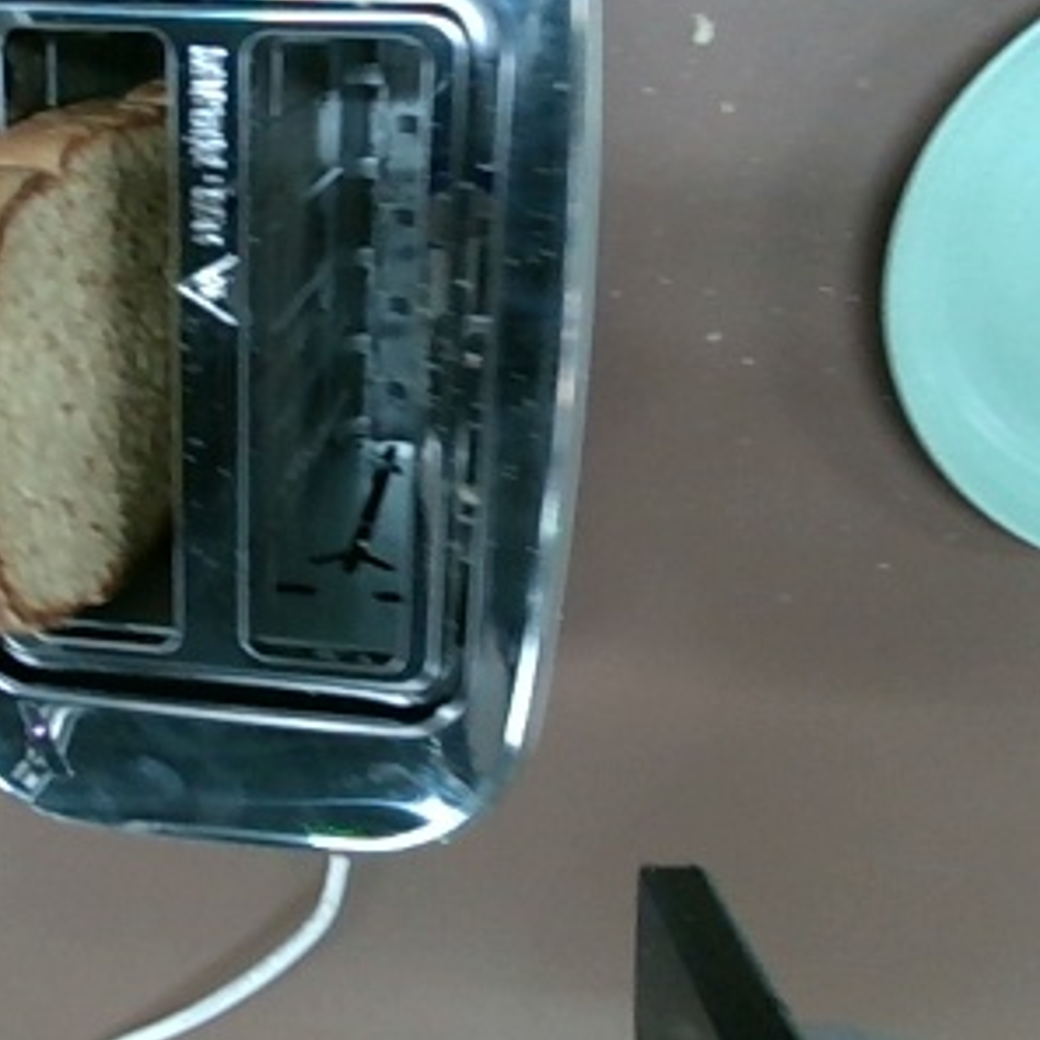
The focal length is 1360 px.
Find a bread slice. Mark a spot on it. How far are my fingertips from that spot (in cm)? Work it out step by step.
Where the fingertips would meet: pixel (242, 895), depth ≈ 16.4 cm
Bread slice: pixel (36, 372), depth ≈ 27.0 cm
Ahead = object depth − fingertip depth = 27.0 − 16.4 = 10.6 cm
Right of the fingertips ≈ -4.7 cm
Down from the fingertips ≈ -6.4 cm
Straight-line distance = √(ahead² + right² + down²) = √(10.6² + (-4.7)² + (-6.4)²) = 13.2 cm
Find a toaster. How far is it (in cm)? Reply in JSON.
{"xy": [232, 281], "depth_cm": 28.5}
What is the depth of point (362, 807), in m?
0.319
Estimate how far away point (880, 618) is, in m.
0.477
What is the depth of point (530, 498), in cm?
29.1
